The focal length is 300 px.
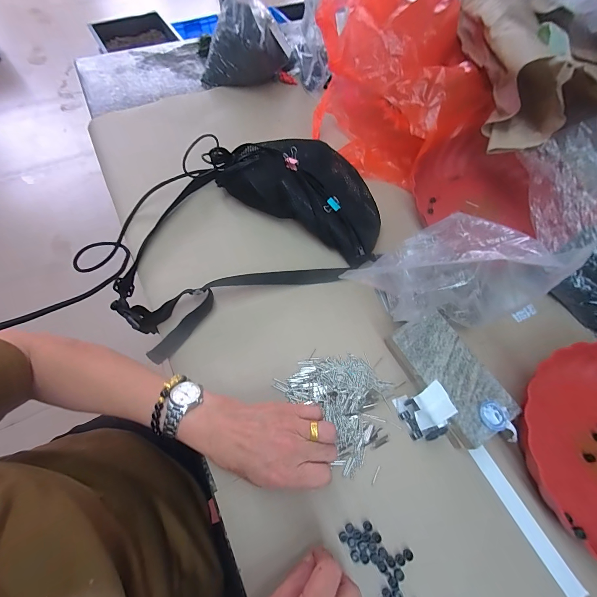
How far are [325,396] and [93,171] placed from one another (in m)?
1.67

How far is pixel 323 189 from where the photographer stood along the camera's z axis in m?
0.42

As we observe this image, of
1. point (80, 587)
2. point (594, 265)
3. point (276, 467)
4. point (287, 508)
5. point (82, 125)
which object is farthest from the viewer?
point (82, 125)

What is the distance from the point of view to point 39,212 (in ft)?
4.74

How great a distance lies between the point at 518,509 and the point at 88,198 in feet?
6.11

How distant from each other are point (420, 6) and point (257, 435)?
0.64 metres

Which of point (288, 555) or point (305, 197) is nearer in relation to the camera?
point (288, 555)

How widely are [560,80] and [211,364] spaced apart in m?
0.51

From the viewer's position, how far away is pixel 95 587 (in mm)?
203

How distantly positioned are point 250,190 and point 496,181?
1.462 ft

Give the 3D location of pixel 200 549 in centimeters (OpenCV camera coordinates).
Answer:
(-11.3, 28.8, 34.1)

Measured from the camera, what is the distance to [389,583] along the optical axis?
291 millimetres

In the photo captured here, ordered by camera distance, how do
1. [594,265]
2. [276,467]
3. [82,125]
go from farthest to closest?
[82,125] > [594,265] > [276,467]

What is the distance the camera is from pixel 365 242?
44.3cm

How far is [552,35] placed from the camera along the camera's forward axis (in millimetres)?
416

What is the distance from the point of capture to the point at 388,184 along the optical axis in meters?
0.54

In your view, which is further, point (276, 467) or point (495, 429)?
point (495, 429)

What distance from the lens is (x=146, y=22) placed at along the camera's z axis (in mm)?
1738

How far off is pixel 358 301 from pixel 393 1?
1.474 feet

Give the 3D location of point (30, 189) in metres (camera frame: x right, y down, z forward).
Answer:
(-1.272, -0.518, 1.413)

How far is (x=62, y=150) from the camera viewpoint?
4.886ft

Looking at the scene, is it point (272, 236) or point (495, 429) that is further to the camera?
point (272, 236)

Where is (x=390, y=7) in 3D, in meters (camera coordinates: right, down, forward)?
(0.138, -0.435, 0.445)
